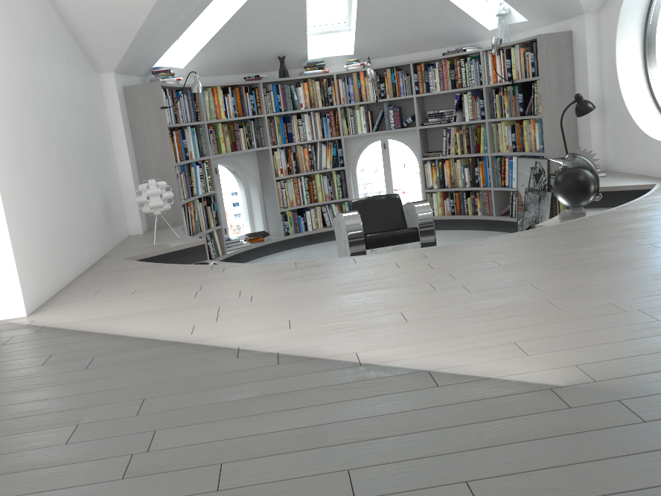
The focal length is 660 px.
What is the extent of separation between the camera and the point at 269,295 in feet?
11.0

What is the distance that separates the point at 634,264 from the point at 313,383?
1761 millimetres

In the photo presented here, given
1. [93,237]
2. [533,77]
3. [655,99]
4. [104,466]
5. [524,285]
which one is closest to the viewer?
[104,466]

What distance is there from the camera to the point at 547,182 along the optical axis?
259 inches

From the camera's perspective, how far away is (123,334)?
2985 mm

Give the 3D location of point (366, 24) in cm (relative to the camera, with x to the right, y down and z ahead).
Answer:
(42, -260, 764)

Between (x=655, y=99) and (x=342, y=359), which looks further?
(x=655, y=99)

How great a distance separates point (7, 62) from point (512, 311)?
311cm

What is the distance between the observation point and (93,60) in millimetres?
5601

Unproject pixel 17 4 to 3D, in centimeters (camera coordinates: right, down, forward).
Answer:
(-193, -151, 404)

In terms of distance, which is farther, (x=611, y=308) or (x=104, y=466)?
(x=611, y=308)

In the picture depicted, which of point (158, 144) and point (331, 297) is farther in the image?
point (158, 144)

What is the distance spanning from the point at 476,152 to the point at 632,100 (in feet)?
6.71

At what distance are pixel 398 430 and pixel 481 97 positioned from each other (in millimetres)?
6262

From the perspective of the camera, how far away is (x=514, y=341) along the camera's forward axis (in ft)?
7.57

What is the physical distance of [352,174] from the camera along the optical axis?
8714 millimetres

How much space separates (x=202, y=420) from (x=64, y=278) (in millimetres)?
2602

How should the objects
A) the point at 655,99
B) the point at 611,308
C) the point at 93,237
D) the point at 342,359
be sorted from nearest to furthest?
the point at 342,359 → the point at 611,308 → the point at 93,237 → the point at 655,99

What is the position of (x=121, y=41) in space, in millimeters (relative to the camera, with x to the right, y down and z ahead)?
(-1715, -1696, 5382)

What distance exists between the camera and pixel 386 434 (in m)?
1.77

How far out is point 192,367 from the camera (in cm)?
245

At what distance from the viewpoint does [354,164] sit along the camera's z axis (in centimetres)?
868

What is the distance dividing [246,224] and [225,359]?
15950mm
